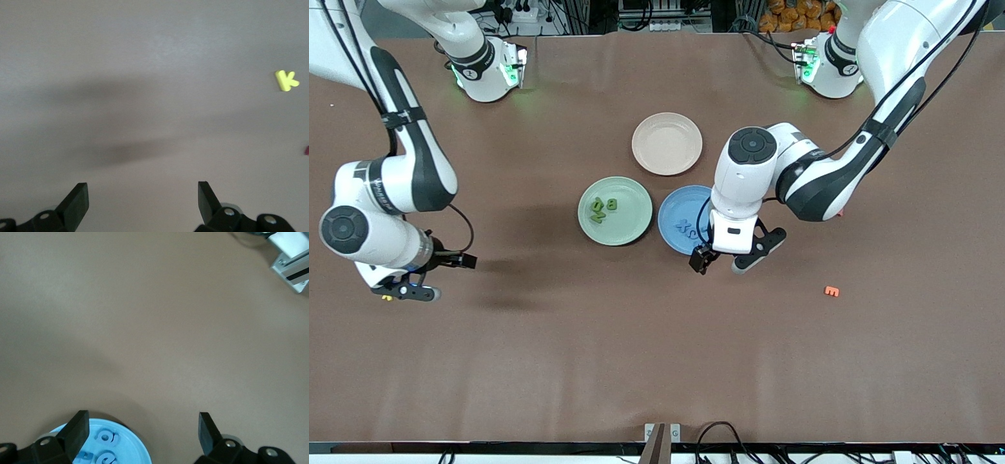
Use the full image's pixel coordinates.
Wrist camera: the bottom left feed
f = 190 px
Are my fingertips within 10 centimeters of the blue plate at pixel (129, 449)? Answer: no
